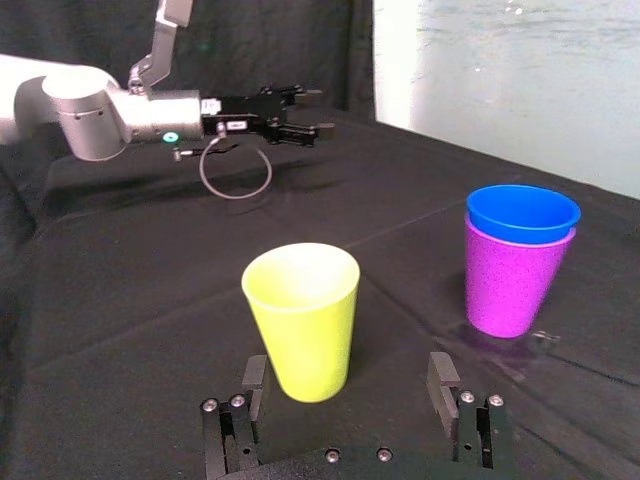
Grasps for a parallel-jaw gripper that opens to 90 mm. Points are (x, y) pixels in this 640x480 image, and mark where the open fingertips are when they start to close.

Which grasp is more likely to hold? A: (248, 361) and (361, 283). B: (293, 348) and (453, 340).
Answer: A

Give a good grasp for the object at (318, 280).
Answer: [[233, 323], [378, 305]]

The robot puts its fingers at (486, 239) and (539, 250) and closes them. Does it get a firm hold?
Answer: No

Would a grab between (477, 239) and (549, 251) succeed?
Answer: No

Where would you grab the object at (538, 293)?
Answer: [[446, 233], [588, 258]]

